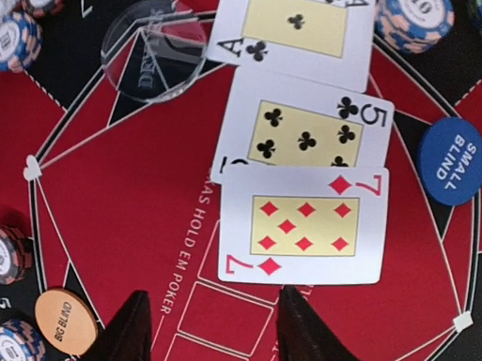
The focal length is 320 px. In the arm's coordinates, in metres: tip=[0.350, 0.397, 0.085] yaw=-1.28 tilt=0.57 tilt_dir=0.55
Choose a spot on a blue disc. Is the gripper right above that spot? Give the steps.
Blue disc: pixel (451, 164)
Where the gripper would land: (235, 251)
Offset right in the image: about 0.121 m
Offset up in the image: about 0.041 m
Image right, in the arm's axes = (cos(yaw), sin(yaw)) = (cos(-1.28), sin(-1.28)) = (0.287, -0.958)
Image up, in the arm's axes = (-sin(yaw), cos(yaw)) = (0.958, 0.287)
Move = offset right * image right + offset up * image up = 0.121 * (0.287, -0.958) + 0.041 * (0.958, 0.287) = (0.074, -0.104) m
Target = tip + move = (0.350, 0.397) + (0.074, -0.104) = (0.424, 0.293) m
Length of the move = sqrt(0.074^2 + (-0.104)^2) = 0.128 m
Lined up (within 0.02 m)? 0.128 >= 0.02, so no
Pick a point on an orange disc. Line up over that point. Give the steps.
Orange disc: pixel (65, 319)
Where the gripper would land: (235, 251)
Offset right in the image: about -0.109 m
Offset up in the image: about -0.054 m
Image right, in the arm's axes = (cos(yaw), sin(yaw)) = (cos(-1.28), sin(-1.28)) = (0.287, -0.958)
Image up, in the arm's axes = (-sin(yaw), cos(yaw)) = (0.958, 0.287)
Move = offset right * image right + offset up * image up = -0.109 * (0.287, -0.958) + (-0.054) * (0.958, 0.287) = (-0.083, 0.089) m
Target = tip + move = (0.350, 0.397) + (-0.083, 0.089) = (0.267, 0.486) m
Length of the move = sqrt((-0.083)^2 + 0.089^2) = 0.122 m
Lined up before the move (within 0.02 m)? 0.122 >= 0.02, so no
